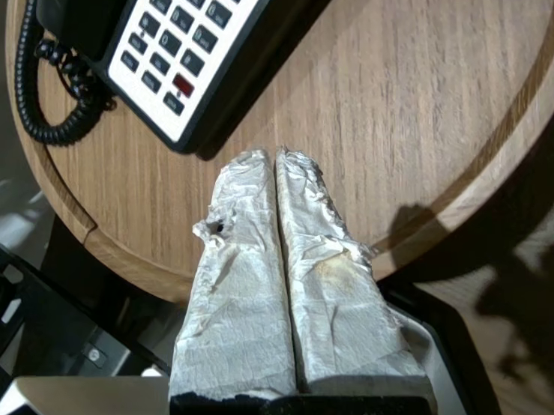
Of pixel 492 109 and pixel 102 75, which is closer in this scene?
pixel 492 109

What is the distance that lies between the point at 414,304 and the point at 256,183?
0.82m

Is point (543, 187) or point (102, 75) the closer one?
point (102, 75)

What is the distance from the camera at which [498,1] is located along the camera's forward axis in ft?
0.80

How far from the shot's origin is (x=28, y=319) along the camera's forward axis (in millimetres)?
537

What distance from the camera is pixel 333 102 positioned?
10.90 inches

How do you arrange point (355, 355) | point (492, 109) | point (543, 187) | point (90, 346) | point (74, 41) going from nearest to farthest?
1. point (355, 355)
2. point (492, 109)
3. point (74, 41)
4. point (90, 346)
5. point (543, 187)

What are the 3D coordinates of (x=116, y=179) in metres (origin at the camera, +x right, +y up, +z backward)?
(-0.118, 0.021, -0.343)

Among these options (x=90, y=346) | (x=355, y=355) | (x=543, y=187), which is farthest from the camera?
(x=543, y=187)

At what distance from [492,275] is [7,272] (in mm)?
720

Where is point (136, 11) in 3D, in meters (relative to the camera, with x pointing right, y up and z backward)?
(-0.086, 0.120, -0.283)

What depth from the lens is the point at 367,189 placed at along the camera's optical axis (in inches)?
10.61

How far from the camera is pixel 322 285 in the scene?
8.5 centimetres

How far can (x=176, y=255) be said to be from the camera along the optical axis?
0.32 m

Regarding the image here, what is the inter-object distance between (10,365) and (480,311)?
0.70 m

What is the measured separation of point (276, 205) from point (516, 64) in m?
0.19

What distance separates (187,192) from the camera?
31.9 cm

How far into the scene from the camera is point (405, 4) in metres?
0.26

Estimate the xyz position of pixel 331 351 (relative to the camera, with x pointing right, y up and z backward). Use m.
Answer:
(0.008, -0.022, -0.075)

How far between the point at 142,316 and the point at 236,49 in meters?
0.64

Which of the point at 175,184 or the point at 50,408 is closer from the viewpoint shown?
the point at 50,408

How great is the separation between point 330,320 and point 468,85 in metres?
0.21

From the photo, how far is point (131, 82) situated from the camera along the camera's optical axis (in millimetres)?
293
